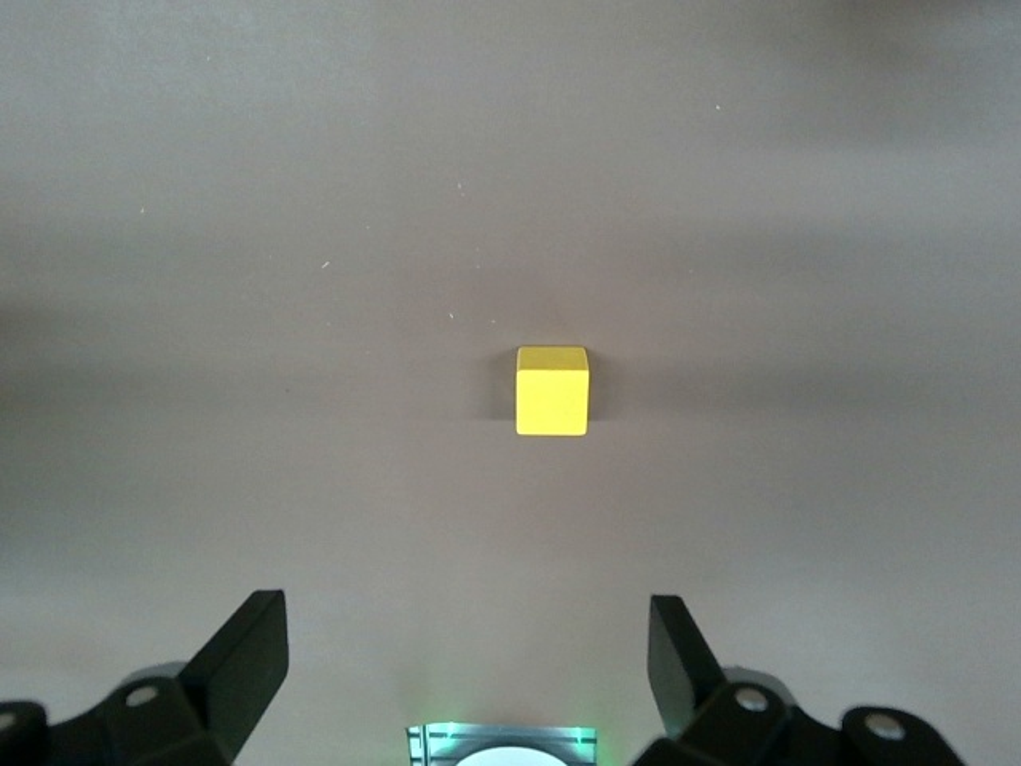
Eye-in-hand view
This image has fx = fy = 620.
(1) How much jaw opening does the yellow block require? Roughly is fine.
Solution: approximately 5 cm
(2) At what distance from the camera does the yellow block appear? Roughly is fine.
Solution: approximately 41 cm
